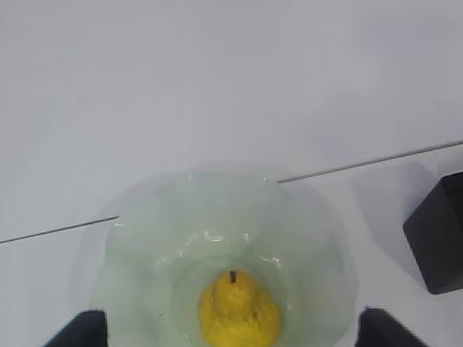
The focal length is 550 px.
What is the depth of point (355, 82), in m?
0.618
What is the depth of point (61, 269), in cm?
52.6
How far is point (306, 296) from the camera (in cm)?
49.4
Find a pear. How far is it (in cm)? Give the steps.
Position in the image: (240, 314)
Edge pixels: (210, 346), (265, 291)
Size in pixels = sqrt((265 - 210)^2 + (346 - 291)^2) = 78 px
True size: about 6.4 cm
Distance from the camera = focal length * true size / size in pixels = 550 * 6.4 / 78 = 45.1 cm
